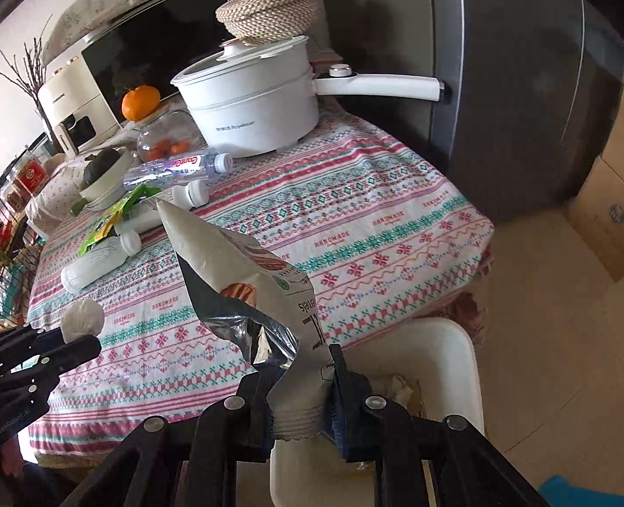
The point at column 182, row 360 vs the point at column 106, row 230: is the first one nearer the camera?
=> Yes
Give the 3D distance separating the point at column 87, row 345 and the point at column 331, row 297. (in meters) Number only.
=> 0.216
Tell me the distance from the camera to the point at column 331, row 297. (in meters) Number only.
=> 0.253
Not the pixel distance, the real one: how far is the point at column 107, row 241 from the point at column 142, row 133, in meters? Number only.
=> 0.261
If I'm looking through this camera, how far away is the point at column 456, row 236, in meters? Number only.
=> 0.253
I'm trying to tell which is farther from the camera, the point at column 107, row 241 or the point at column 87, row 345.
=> point at column 107, row 241
